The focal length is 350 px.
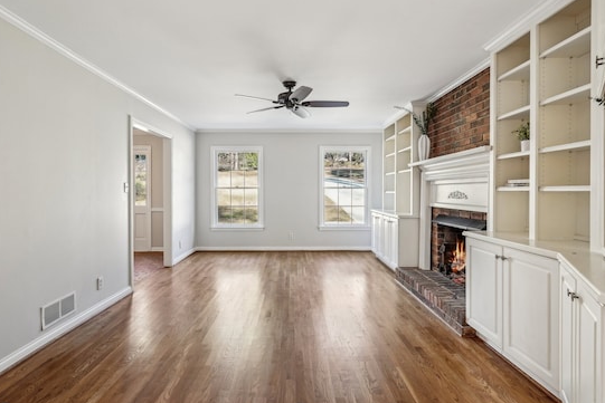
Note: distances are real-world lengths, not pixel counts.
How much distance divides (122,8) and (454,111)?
3.70m

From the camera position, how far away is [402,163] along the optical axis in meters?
5.93

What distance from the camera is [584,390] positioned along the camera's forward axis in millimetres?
1672

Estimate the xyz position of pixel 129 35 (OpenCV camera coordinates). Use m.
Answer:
(-1.43, -1.38, 2.82)

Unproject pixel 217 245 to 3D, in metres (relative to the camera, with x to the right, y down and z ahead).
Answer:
(-1.82, 0.92, 7.48)

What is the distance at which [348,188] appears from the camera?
24.8 feet

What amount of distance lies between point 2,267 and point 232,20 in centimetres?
246

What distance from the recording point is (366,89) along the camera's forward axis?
4490 mm

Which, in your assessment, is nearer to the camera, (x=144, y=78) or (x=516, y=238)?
(x=516, y=238)

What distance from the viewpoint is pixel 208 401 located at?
2172 millimetres

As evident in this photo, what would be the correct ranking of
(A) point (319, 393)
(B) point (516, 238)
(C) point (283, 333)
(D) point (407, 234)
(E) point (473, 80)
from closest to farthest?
(A) point (319, 393) < (B) point (516, 238) < (C) point (283, 333) < (E) point (473, 80) < (D) point (407, 234)

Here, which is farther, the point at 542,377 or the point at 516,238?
the point at 516,238

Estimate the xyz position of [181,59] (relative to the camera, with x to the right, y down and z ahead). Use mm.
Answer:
(-1186, -1395, 3361)

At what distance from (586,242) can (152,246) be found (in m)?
7.29

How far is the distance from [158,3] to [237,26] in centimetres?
59

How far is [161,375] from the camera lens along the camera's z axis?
247 cm

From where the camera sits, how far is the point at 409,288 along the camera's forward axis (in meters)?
4.57

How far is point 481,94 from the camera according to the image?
3.70 meters

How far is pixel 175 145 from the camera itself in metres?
6.16

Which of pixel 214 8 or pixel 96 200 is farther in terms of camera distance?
pixel 96 200

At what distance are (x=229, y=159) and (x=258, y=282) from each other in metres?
3.41

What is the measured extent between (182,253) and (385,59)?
5.05 meters

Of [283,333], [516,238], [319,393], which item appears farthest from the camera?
[283,333]
